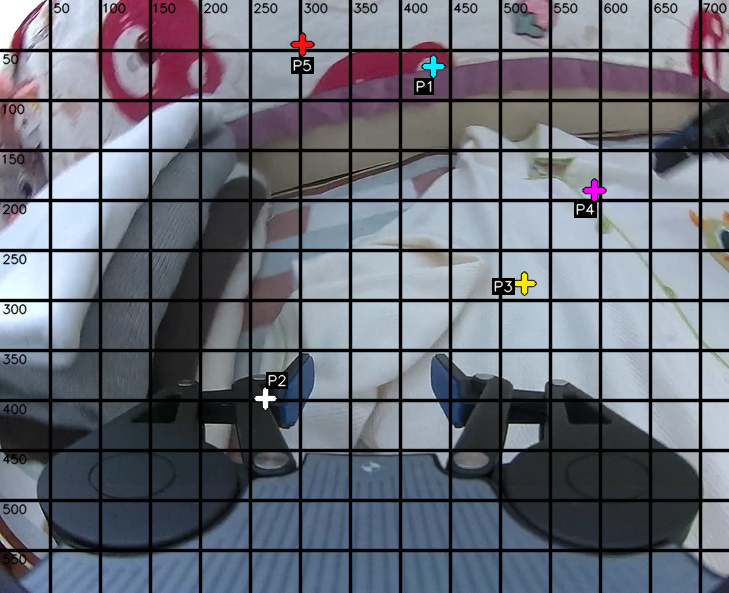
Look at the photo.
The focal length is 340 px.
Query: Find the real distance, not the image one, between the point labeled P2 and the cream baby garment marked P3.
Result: Around 22.2 cm, point to point.
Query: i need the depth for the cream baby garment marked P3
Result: Looks like 24.6 cm.
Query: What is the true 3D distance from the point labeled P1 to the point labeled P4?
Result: Somewhere around 25.1 cm.
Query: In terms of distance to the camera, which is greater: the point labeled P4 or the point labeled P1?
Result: The point labeled P1 is farther.
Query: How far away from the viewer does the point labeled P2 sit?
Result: Looks like 8.9 cm.
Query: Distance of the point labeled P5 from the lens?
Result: About 33.4 cm.
